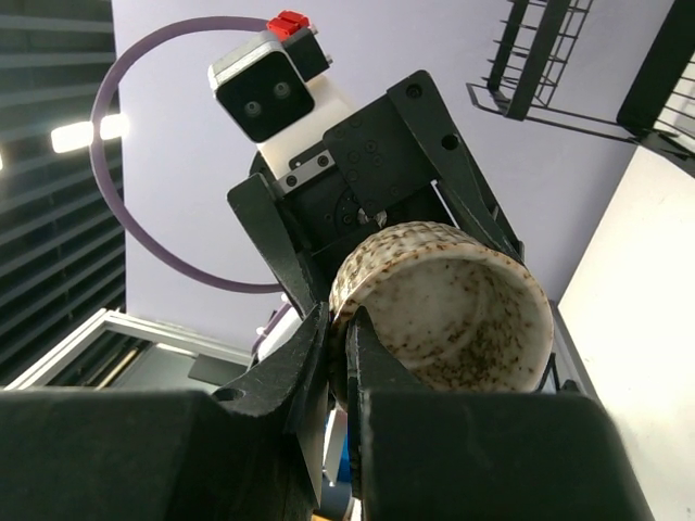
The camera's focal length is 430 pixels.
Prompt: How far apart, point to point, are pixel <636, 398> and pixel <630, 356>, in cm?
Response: 5

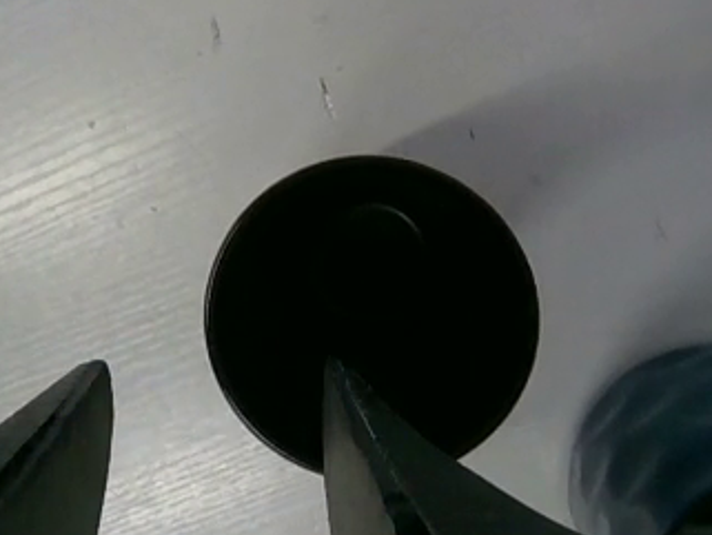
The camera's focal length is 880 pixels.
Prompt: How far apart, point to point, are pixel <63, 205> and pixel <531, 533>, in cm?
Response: 21

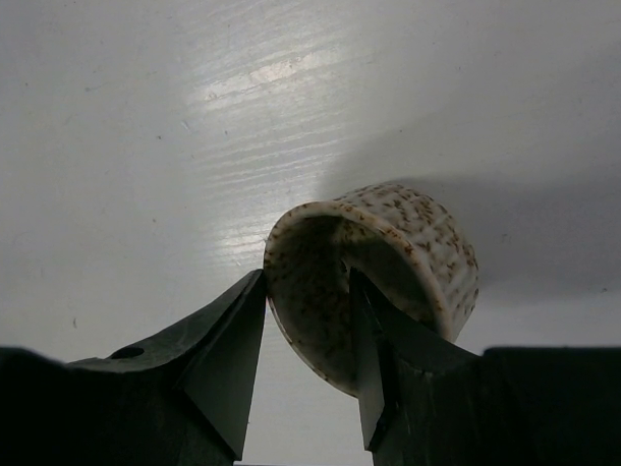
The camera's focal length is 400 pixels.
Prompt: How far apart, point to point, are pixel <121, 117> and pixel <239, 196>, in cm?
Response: 7

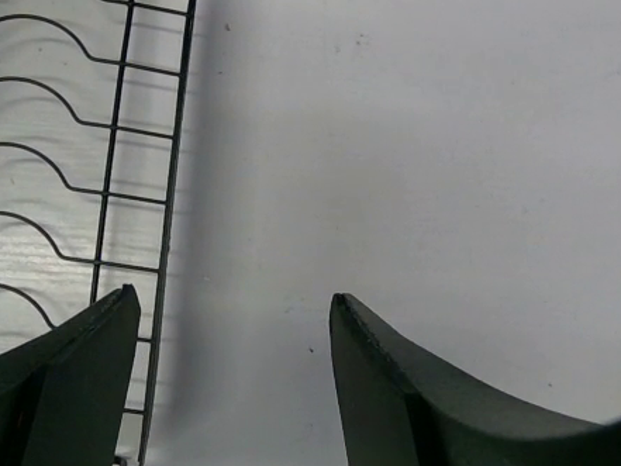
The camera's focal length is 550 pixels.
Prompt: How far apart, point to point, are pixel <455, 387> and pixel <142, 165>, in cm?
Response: 25

